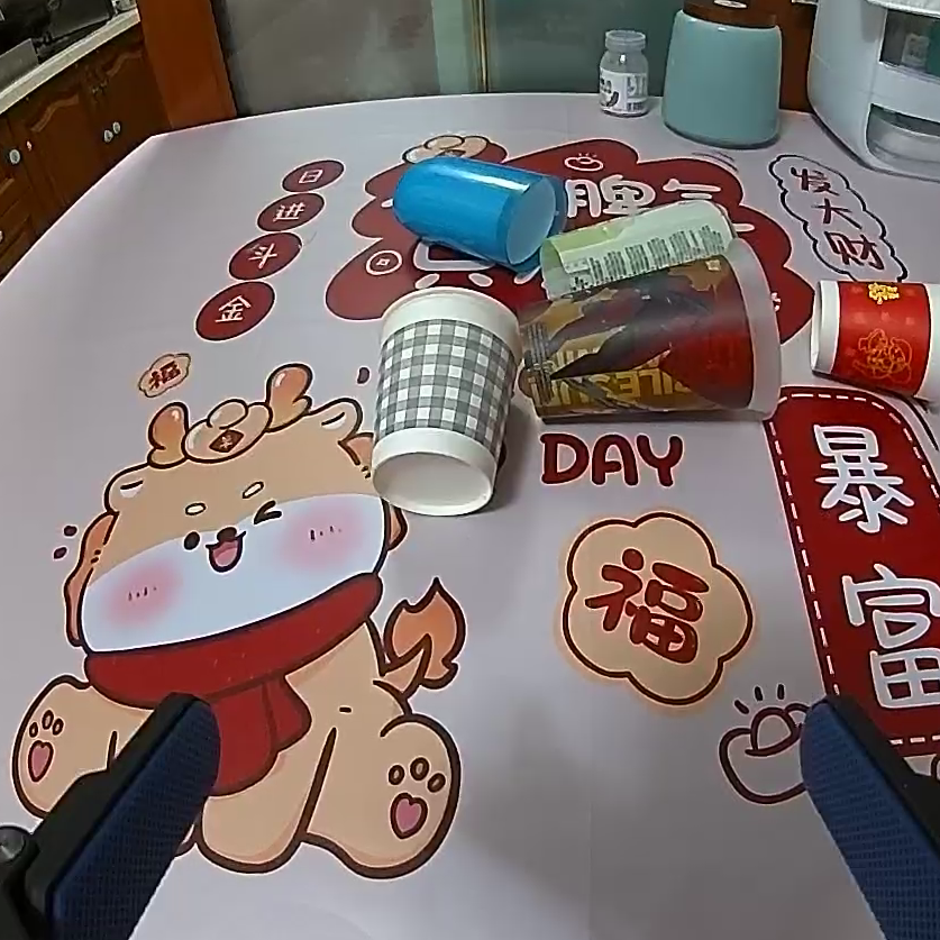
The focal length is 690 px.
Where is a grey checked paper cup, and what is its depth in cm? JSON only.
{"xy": [443, 399], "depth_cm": 28.4}
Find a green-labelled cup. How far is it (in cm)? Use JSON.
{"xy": [637, 251], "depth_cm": 35.3}
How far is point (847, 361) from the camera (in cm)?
33.6
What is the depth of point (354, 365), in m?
0.388
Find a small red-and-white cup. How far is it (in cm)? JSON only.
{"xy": [884, 337], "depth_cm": 31.9}
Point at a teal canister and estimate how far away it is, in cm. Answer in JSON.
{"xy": [727, 82], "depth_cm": 50.7}
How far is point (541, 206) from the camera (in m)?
0.413
